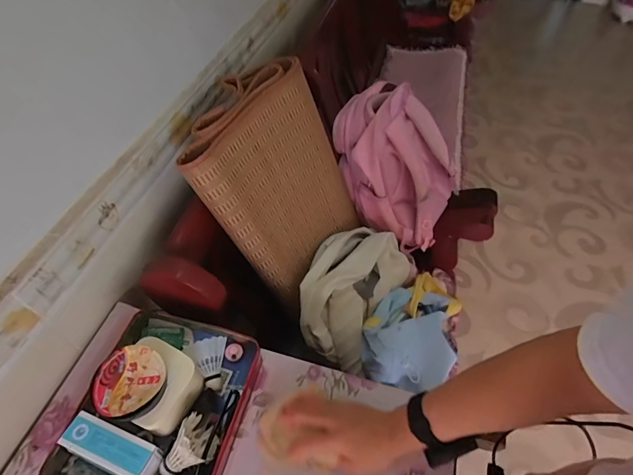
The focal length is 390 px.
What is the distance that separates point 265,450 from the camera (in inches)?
21.96

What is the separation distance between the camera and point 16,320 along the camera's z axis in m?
0.49

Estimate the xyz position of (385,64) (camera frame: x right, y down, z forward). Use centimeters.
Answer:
(37.6, -94.2, 210.7)

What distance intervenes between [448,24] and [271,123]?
69.28 inches

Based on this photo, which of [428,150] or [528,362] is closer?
[528,362]

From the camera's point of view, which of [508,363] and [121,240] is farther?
[121,240]

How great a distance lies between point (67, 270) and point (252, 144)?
1.190ft

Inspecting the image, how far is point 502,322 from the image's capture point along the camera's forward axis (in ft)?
4.82

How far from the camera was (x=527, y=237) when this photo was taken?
5.700 ft

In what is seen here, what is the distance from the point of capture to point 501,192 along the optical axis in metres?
1.91

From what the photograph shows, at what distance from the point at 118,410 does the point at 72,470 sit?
0.14 metres

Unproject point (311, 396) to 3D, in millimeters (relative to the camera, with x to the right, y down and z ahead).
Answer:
(-8, 237, 578)

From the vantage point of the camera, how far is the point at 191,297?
63.7 centimetres

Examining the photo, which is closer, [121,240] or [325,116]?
[121,240]

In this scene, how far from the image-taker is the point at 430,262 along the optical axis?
1.28m

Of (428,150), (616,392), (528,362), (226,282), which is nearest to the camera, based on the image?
(616,392)

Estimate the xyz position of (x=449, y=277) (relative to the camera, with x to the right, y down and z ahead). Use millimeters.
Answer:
(434, 130, 1259)

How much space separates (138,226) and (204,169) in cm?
19.4

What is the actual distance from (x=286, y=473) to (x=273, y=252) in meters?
0.40

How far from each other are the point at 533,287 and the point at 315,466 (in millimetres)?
1368

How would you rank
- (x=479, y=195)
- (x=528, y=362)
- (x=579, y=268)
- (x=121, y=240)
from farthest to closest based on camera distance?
(x=579, y=268)
(x=479, y=195)
(x=121, y=240)
(x=528, y=362)

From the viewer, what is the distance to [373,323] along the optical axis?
0.91m

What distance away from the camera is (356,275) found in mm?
883
